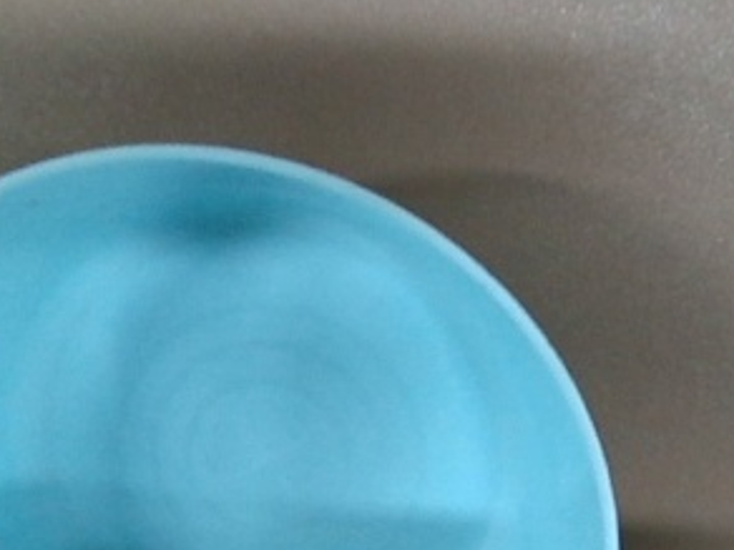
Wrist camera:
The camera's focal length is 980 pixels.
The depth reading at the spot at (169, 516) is 7.4 in.
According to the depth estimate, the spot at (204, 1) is 6.7 in from the camera.
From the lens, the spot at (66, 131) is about 7.0 in away.
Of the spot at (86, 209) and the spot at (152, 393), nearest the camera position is the spot at (86, 209).
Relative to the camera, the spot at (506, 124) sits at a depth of 6.5 in.
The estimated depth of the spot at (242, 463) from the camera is 7.2 in.
